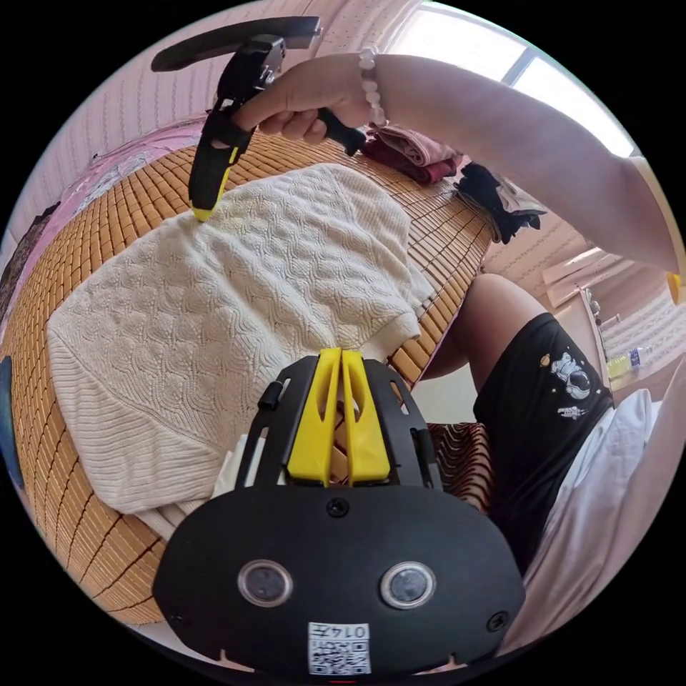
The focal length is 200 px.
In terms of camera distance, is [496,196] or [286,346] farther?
[496,196]

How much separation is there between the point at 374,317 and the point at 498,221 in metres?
0.69

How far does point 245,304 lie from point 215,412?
0.324 ft

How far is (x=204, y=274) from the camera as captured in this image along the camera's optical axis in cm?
15.9

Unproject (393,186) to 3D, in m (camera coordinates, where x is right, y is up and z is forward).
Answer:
(0.121, 0.399, 0.391)

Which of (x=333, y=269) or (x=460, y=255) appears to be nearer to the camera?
(x=333, y=269)

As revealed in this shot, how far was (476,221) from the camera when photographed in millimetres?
482

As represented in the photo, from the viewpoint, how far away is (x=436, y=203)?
0.43 metres

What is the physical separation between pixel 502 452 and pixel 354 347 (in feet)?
0.82

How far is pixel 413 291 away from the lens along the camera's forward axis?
0.810 ft

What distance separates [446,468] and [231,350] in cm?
32.3

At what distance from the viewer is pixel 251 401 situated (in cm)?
14.5

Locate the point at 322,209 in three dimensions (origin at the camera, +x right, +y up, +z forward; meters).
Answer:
(-0.029, 0.189, 0.232)

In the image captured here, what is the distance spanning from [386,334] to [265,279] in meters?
0.14

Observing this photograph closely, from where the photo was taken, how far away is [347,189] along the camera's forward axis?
0.25m

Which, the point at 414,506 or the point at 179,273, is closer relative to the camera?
the point at 414,506

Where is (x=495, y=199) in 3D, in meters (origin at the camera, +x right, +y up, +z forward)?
(0.483, 0.477, 0.422)

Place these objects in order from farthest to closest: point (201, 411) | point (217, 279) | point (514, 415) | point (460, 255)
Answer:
1. point (460, 255)
2. point (514, 415)
3. point (217, 279)
4. point (201, 411)

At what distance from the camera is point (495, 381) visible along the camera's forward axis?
25.2 cm

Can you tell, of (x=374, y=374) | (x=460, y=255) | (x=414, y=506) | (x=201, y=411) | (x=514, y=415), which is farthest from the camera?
(x=460, y=255)

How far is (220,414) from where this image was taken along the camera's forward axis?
0.14m

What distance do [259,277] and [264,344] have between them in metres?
0.07

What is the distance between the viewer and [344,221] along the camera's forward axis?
0.797ft
